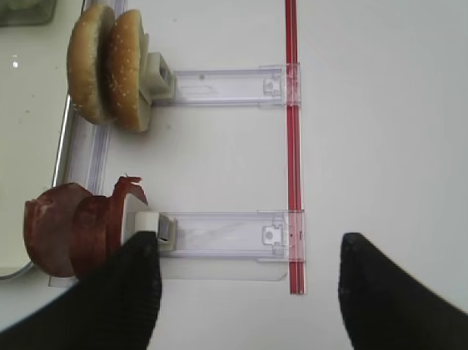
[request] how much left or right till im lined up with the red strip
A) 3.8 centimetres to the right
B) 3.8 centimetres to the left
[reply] A
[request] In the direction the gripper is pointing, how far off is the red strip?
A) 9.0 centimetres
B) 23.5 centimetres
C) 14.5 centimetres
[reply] B
